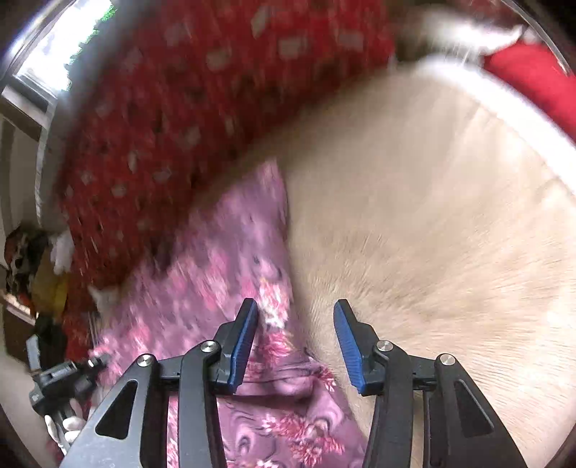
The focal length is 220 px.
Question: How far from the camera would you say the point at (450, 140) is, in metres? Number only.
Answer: 0.118

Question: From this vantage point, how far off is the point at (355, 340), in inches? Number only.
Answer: 3.2

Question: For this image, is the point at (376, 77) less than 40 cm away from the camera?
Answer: yep

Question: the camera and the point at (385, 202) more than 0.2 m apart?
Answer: nope

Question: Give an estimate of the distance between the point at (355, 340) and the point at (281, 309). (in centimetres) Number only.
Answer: 6.3

